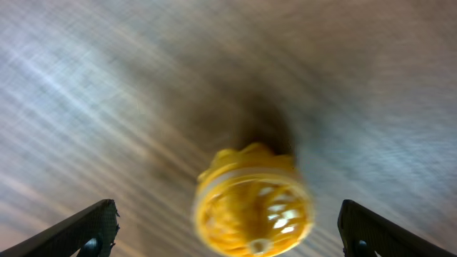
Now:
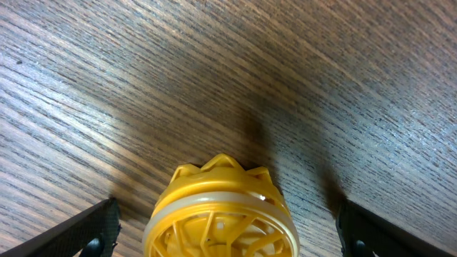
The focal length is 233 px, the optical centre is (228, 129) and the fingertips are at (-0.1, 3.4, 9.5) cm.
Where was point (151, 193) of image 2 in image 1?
[184, 165]
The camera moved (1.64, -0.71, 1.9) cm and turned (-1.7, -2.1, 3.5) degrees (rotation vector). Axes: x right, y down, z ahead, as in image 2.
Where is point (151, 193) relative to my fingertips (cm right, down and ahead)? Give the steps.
In image 1: (184, 165)
Lens distortion: small
Without the rotation = (184, 165) rotated by (1.7, 2.1, -3.5) degrees = (195, 160)
Parallax in x = 195 - 151 = 44 px
Pixels from centre = 195 - 228 = -33 px
Depth = (focal length * move right - pixels from centre * move ahead) / parallax = (233 * 1.64 - (-33) * 1.9) / 44 = (382.12 - (-62.7)) / 44 = 444.82 / 44 = 10.1 cm
Right of the camera = (x - centre x) * depth / focal length = (151 - 228) * 10.1 / 233 = -3.3 cm
Down from the camera = (y - centre y) * depth / focal length = (193 - 129) * 10.1 / 233 = 2.8 cm
Offset = (right, down, depth) - fingertips = (-3.3, 2.8, 10.1) - (-0.1, 3.4, 9.5) = (-3.2, -0.6, 0.6) cm
Is that point where the fingertips would close? maybe
